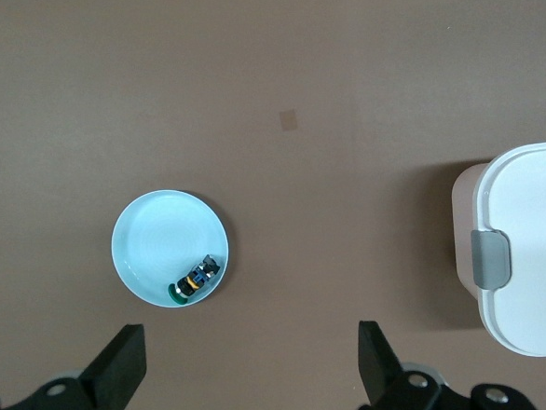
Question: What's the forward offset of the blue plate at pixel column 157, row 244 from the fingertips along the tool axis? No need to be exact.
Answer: 41 centimetres.

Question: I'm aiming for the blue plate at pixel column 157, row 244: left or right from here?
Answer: Left.

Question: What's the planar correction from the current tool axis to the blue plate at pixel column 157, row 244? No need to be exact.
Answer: Left 18 centimetres / down 6 centimetres.

